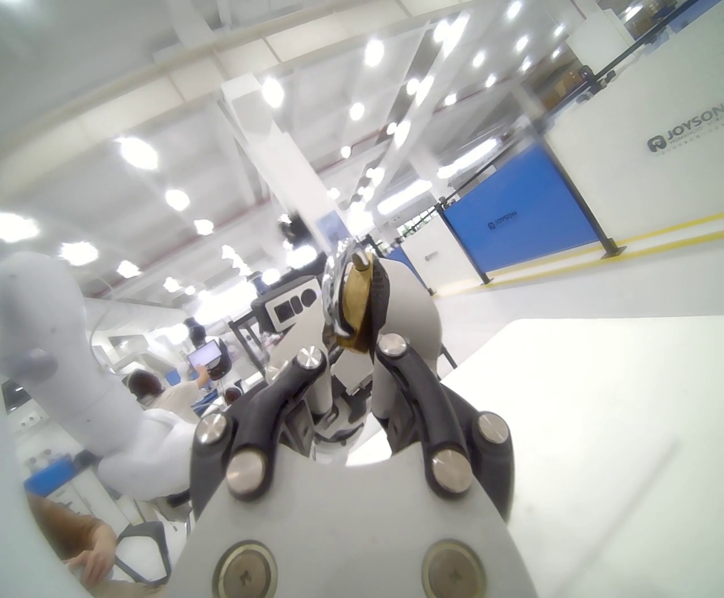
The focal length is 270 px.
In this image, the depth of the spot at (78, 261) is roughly 3.48m.
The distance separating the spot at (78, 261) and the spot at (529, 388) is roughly 5.06m.
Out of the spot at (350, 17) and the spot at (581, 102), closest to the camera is the spot at (581, 102).
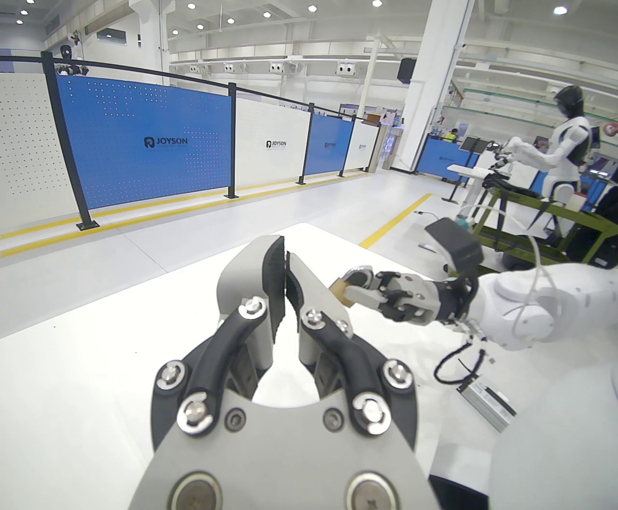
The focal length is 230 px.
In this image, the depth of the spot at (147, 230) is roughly 1.84m.
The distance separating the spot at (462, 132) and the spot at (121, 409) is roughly 7.20m.
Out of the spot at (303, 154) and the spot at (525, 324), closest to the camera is the spot at (525, 324).
